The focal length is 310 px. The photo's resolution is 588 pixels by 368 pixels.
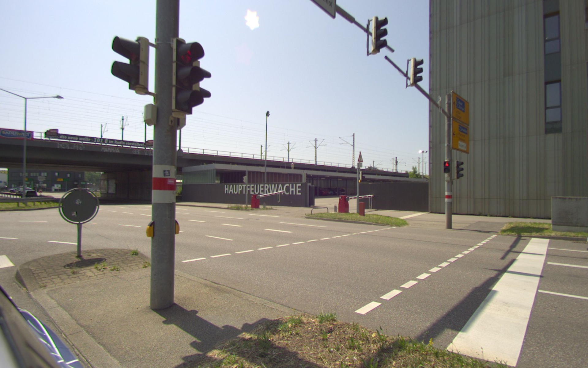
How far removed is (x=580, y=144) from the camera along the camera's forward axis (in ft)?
54.9

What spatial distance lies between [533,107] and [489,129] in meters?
2.40

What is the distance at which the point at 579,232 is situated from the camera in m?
11.7

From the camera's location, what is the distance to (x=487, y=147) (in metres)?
19.6

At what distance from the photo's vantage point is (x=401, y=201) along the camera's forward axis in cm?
2367

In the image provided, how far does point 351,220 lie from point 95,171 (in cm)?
5614

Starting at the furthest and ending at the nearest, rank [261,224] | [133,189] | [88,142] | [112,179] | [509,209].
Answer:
[112,179] > [133,189] > [88,142] > [509,209] > [261,224]

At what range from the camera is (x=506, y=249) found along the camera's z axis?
8.63 metres

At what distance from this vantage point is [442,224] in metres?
16.3

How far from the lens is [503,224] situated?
15.5m

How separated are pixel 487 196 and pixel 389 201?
671 centimetres

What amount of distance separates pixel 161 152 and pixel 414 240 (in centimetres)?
4110

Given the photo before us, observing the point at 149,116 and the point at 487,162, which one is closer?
the point at 149,116

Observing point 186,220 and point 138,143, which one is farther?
point 138,143

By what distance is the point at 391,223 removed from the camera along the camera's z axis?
51.7 feet

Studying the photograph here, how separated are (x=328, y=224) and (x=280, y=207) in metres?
15.0

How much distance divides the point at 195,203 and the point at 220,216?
22261 millimetres

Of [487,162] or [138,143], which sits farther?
[138,143]

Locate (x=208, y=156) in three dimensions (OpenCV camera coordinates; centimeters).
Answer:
(-1327, -426, 5001)

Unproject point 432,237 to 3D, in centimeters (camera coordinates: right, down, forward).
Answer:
(525, 195, 1123)

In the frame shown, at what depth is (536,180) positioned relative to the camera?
1794cm

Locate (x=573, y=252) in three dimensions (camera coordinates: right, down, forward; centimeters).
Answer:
(771, 182, 830)

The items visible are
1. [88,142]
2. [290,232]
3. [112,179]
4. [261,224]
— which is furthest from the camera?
[112,179]
